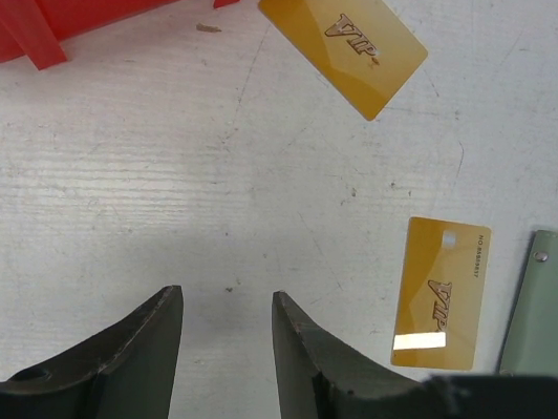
> Is the part of the red plastic bin at 8,26 lost if only the left half of the frame is kept?
No
> Compared with the left side of the image, does the right side show less or more of the gold credit card at 447,252?
More
